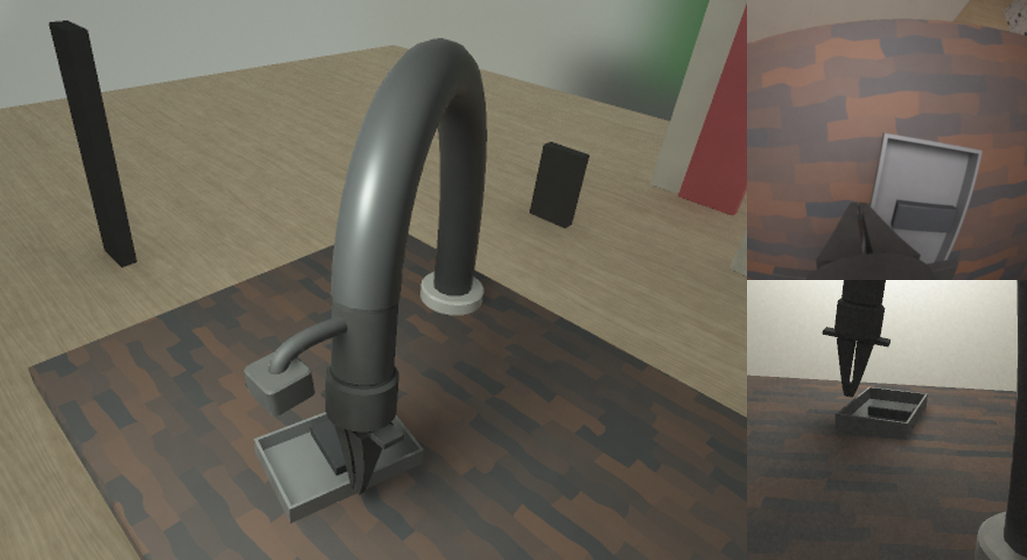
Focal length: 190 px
### Which sits closer to the camera, the surface at (917, 0) or the block at (922, 216), in this frame? Reply in plain English.
Going with the block at (922, 216).

### Does the gap between the lens and the tray at (923, 185) exceed 10 centimetres? Return a boolean.
true

### How far does the surface at (907, 202) sit from the tray at (923, 185)? Reply in plain English.
The distance is about 2.2 centimetres.

### In this photo, does the surface at (954, 117) lie less than 10 centimetres from the point the shot was taken from? Return a boolean.
false

